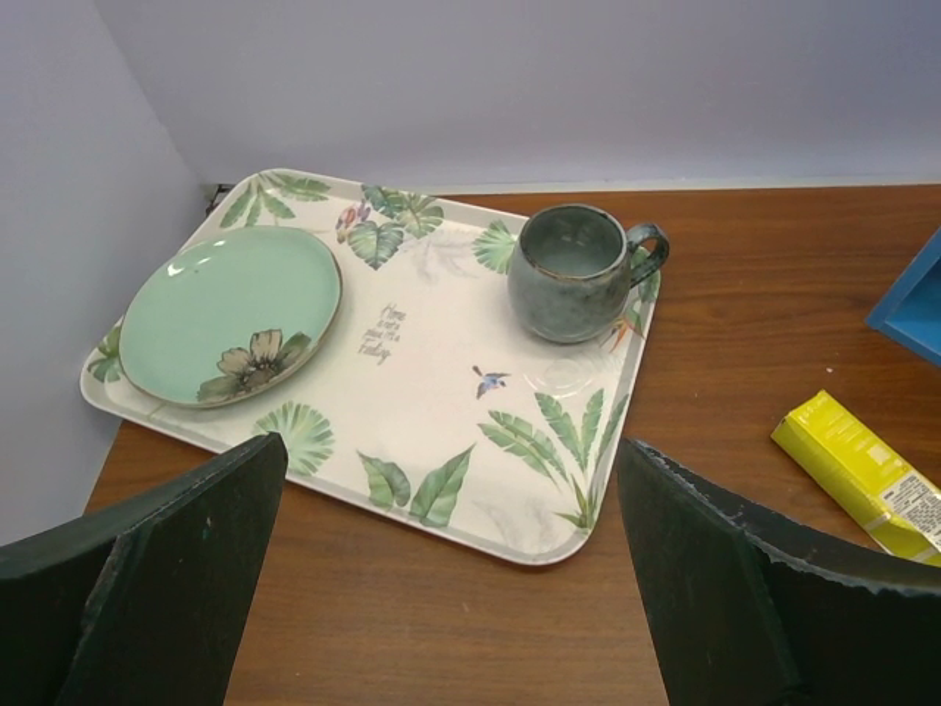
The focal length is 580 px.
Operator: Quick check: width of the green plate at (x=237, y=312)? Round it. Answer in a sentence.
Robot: Width-wise, the green plate at (x=237, y=312) comes in at 8 inches.
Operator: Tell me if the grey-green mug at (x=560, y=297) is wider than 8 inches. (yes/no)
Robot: no
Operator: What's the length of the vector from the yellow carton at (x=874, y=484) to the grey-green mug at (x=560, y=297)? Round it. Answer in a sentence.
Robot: The distance from the yellow carton at (x=874, y=484) to the grey-green mug at (x=560, y=297) is 9 inches.
